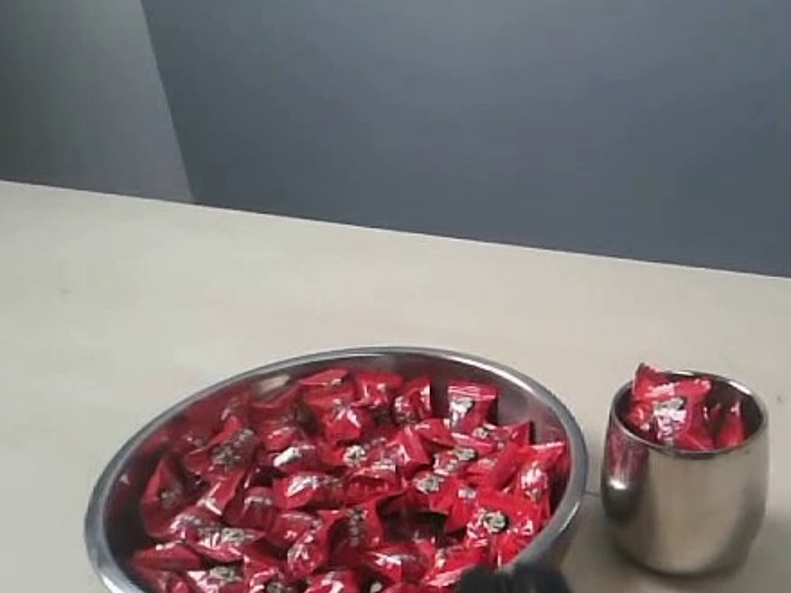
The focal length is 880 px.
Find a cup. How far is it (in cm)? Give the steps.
Location: (684, 505)
Edges: (604, 467), (766, 481)
Size in the image = sqrt((766 - 604)^2 + (481 - 467)^2) = 163 px
Physical size ≈ 7.0 cm
Depth = focal length * physical size / size in the image = 880 * 7.0 / 163 = 37.8 cm
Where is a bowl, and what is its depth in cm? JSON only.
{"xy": [114, 495], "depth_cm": 41.5}
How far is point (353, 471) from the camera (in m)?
0.47
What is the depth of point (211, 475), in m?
0.45
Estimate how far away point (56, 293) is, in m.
0.70
